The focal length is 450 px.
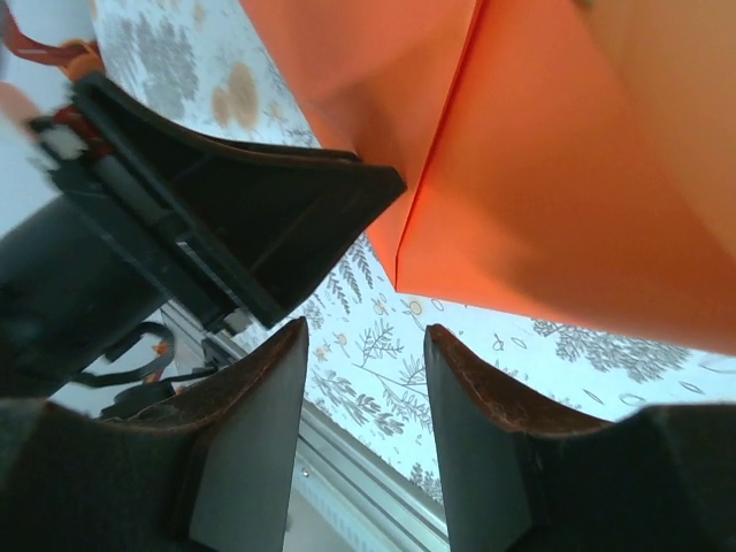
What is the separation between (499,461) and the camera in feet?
0.20

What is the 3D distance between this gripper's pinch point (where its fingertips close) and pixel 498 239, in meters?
0.08

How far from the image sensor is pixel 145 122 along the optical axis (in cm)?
13.7

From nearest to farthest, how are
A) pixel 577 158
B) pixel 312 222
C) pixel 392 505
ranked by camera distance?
1. pixel 577 158
2. pixel 312 222
3. pixel 392 505

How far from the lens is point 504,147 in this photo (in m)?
0.17

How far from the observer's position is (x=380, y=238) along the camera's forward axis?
0.25 meters

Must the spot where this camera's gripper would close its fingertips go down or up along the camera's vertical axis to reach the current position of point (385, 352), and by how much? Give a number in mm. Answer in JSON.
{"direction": "down", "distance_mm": 30}

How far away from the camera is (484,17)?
6.43 inches

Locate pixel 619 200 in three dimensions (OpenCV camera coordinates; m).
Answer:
(0.084, -0.025, 0.151)

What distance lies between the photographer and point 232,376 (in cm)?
9.6

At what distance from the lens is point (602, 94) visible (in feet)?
0.48

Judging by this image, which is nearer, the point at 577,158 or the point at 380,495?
the point at 577,158

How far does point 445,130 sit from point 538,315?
8.7 cm

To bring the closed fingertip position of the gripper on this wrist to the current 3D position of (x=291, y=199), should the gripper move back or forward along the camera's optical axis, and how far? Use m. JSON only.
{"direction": "forward", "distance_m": 0.024}

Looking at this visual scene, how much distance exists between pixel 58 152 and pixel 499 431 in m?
0.15

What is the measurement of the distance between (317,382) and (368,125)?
0.23 metres

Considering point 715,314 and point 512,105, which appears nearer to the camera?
point 715,314

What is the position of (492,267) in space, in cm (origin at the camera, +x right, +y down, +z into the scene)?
(5.4, -0.3, 19.8)

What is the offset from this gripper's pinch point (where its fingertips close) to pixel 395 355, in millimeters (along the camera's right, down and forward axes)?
(17, 31, 130)

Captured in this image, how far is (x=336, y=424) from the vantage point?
37.4 cm

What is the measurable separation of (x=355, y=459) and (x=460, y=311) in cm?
20.1

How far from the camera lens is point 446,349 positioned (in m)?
0.12

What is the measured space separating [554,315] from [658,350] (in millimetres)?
38

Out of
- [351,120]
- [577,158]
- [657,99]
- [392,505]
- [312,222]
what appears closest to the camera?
[657,99]

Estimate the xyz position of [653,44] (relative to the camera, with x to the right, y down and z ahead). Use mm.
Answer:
(83, -67, 131)
